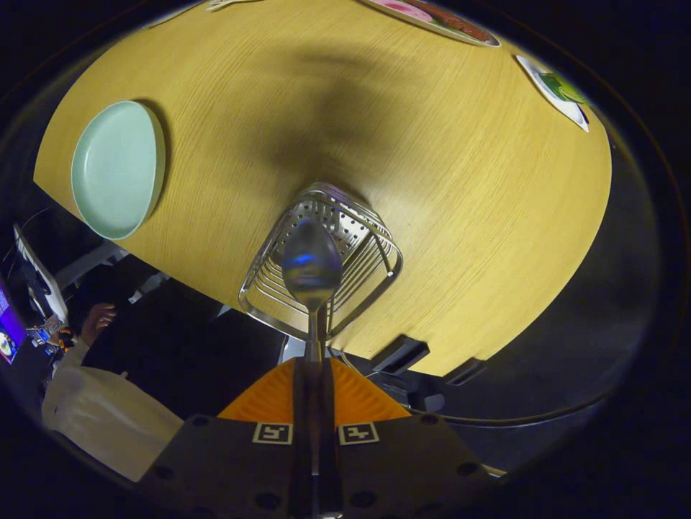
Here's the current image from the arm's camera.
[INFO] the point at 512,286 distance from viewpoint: 256 millimeters
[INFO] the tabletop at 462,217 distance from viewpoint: 215 millimeters
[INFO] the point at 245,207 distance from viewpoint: 216 millimeters
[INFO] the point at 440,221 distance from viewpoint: 218 millimeters
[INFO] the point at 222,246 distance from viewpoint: 235 millimeters
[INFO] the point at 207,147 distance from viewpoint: 182 millimeters
